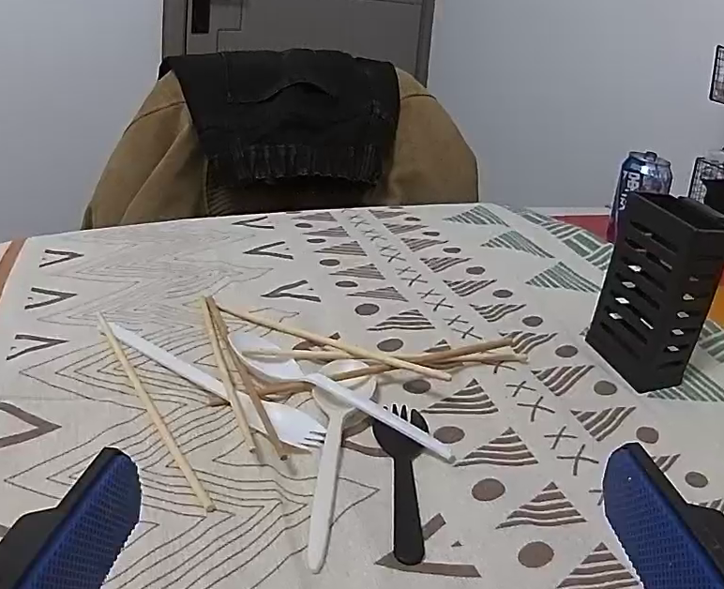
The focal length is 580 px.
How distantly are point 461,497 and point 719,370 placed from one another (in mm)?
268

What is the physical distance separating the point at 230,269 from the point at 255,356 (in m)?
0.139

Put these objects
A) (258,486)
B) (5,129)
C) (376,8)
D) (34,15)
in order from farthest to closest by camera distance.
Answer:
(376,8), (5,129), (34,15), (258,486)

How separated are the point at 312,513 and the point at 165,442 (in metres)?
0.093

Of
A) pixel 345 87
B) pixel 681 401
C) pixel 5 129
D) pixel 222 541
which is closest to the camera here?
pixel 222 541

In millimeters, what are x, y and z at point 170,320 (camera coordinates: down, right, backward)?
(18, -136, -396)

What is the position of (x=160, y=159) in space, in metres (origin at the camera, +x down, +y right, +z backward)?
(-0.164, -0.246, -0.663)

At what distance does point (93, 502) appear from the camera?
8.9 cm

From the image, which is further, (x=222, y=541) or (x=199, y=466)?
(x=199, y=466)

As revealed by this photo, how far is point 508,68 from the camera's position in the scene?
149.7 centimetres

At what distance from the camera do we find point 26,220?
158.8 centimetres

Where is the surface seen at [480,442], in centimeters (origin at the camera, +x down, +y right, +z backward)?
(8.4, 6.7, -31.7)

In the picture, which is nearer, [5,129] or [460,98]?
[5,129]

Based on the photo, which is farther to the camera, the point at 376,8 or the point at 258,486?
the point at 376,8

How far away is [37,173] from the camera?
1.542 metres

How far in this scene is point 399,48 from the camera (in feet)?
6.020

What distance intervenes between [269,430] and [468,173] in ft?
1.885

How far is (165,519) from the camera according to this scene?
24.6cm

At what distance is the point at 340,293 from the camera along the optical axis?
46.1 centimetres

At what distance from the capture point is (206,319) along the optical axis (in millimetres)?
400

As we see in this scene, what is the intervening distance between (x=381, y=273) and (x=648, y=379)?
245 millimetres

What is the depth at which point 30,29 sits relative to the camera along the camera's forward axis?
4.404 ft

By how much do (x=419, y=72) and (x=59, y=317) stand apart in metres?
1.767
